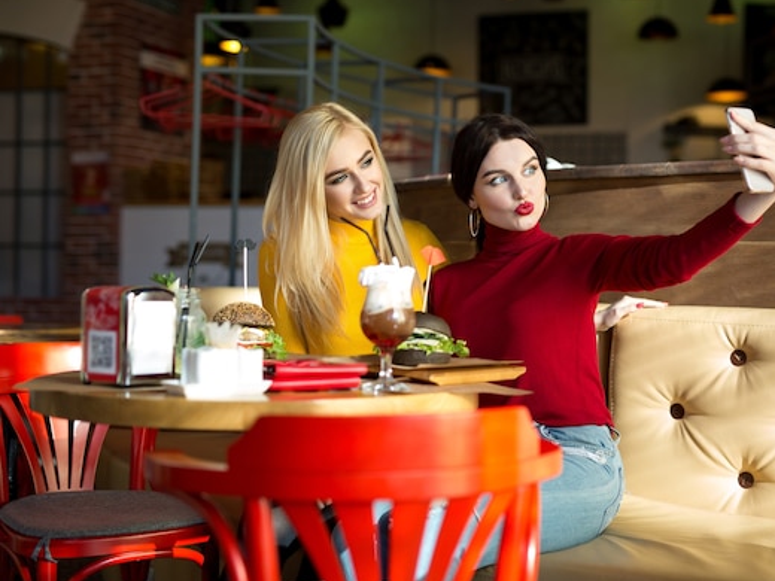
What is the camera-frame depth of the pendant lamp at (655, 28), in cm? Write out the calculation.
Edge pixels: (637, 32), (678, 32)
Real size across the line of sight: about 36.4 cm
Apparent size = 678 - 637 = 41 px
Focal length: about 1120 px
Depth = focal length * real size / apparent size = 1120 * 36.4 / 41 = 994.3 cm
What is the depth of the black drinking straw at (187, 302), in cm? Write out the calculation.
Edge pixels: (205, 235), (178, 369)
Real size across the line of sight: about 21.7 cm
Apparent size = sqrt((205 - 178)^2 + (369 - 235)^2) = 137 px
Depth = focal length * real size / apparent size = 1120 * 21.7 / 137 = 177.4 cm
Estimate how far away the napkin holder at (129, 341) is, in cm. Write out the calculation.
Edge pixels: (128, 286), (128, 385)
Real size across the line of sight: about 15.3 cm
Apparent size = 385 - 286 = 99 px
Depth = focal length * real size / apparent size = 1120 * 15.3 / 99 = 173.1 cm
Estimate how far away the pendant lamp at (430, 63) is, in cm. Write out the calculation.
Edge pixels: (416, 60), (450, 74)
Real size across the line of sight: about 34.6 cm
Apparent size = sqrt((450 - 416)^2 + (74 - 60)^2) = 37 px
Depth = focal length * real size / apparent size = 1120 * 34.6 / 37 = 1047.4 cm
